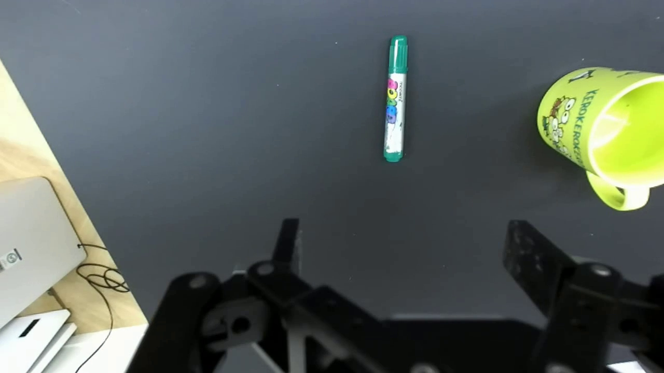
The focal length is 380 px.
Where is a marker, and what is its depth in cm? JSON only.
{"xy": [397, 68], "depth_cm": 35.3}
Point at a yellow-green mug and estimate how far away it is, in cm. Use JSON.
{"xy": [614, 139], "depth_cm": 35.9}
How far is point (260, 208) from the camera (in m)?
0.43
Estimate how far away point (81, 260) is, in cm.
140.2
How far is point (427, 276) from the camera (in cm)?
45.2
